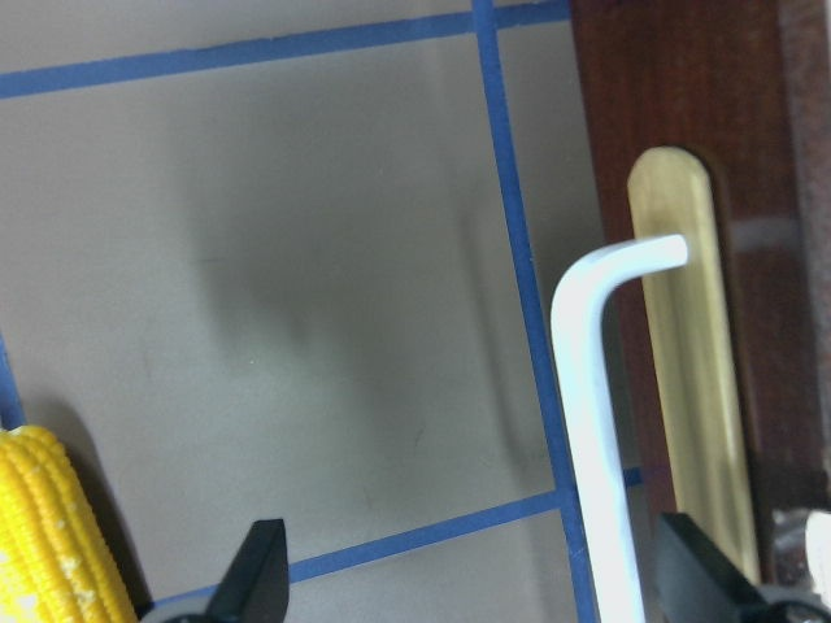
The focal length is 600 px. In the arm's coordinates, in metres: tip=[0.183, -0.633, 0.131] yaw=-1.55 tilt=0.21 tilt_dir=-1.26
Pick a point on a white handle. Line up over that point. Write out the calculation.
White handle: at (587, 284)
Where the gripper would land: (390, 418)
Error right in the image ~ 0.023 m
Error up in the image ~ 0.065 m
Image right, in the arm's axes = (cos(yaw), sin(yaw)) = (cos(-1.55), sin(-1.55)) = (0.021, -1.000)
Image up, in the arm's axes = (-sin(yaw), cos(yaw)) = (1.000, 0.021)
Move = error right * image right + error up * image up = 0.023 * (0.021, -1.000) + 0.065 * (1.000, 0.021) = (0.065, -0.022) m
New position = tip + move = (0.183, -0.633) + (0.065, -0.022) = (0.248, -0.655) m
Length of the move = sqrt(0.065**2 + (-0.022)**2) = 0.069 m
Lined up before moving (within 0.02 m)? 0.069 >= 0.02, so no
